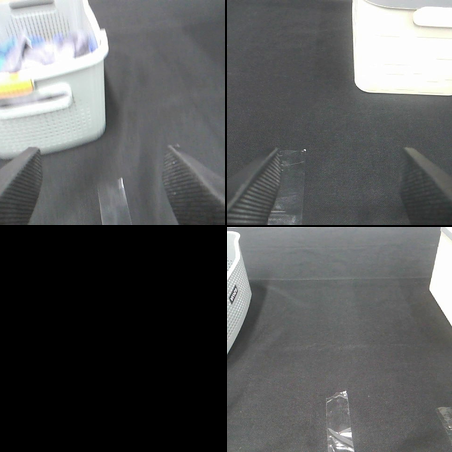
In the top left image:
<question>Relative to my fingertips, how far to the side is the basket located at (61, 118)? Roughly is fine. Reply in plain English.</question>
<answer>For the fingers to line up with the basket located at (61, 118), the hand should shift 6 centimeters left.</answer>
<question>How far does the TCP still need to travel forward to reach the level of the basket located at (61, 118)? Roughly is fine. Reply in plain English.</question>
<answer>Moving straight along its axis, the tool tip reaches the level of the basket located at (61, 118) after 25 centimeters.</answer>
